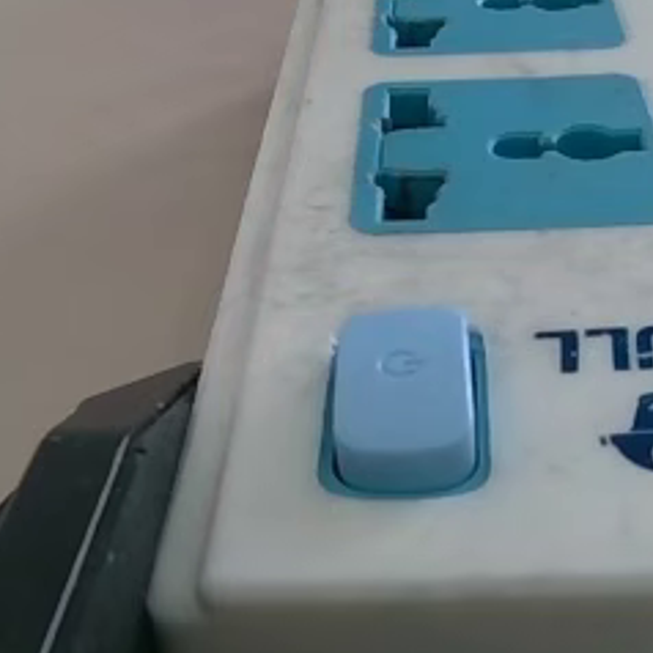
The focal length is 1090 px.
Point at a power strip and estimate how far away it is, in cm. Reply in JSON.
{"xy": [547, 506], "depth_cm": 7.7}
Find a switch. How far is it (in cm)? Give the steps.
Location: (407, 404)
Endpoints: (333, 401), (476, 401)
Apparent size = 476 − 333 = 143 px
Real size ≈ 1.1 cm
Depth = focal length × real size ÷ apparent size = 1090 × 1.1 ÷ 143 = 8.4 cm
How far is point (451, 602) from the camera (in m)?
0.072
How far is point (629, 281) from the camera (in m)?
0.097
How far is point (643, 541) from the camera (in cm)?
7.4
